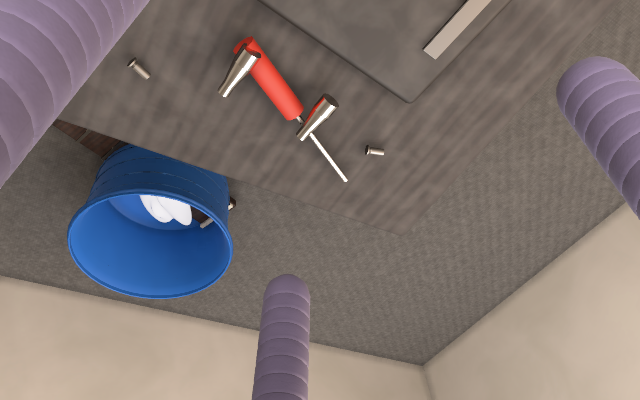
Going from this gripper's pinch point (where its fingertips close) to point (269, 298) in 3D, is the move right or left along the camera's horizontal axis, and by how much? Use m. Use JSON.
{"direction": "left", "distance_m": 0.022}

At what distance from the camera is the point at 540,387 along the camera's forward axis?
81.92 inches

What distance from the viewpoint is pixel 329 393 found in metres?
2.320

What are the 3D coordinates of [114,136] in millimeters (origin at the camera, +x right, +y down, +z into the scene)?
(-284, -88, 670)

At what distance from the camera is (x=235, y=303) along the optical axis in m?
2.200

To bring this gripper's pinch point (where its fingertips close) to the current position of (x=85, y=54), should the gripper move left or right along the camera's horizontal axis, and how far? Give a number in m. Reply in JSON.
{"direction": "left", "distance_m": 0.039}

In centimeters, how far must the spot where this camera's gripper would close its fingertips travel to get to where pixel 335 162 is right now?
58.1

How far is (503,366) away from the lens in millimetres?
2281

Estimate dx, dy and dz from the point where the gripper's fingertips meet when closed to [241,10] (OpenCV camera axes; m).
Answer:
(-0.097, -0.204, 0.432)

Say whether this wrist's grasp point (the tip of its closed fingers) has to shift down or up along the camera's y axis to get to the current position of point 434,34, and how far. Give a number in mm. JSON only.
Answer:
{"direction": "up", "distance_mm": 183}

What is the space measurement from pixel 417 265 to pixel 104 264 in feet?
4.168

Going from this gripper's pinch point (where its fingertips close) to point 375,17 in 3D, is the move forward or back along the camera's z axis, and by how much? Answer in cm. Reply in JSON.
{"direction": "forward", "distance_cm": 43.1}

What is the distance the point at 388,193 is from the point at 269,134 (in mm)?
226

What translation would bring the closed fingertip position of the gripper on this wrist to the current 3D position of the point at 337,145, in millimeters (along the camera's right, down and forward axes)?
(22, -62, 578)

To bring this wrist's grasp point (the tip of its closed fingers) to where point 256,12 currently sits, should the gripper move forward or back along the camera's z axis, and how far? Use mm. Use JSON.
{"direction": "forward", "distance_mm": 435}

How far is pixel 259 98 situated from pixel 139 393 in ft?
5.364

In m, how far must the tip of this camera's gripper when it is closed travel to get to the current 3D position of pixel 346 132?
0.570

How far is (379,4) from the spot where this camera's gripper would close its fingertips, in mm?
473

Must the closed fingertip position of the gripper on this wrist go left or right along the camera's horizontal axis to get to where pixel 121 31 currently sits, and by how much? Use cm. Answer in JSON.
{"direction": "left", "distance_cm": 4.0}

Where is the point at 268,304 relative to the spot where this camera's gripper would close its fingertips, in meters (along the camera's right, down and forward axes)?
(-0.022, 0.055, 0.025)
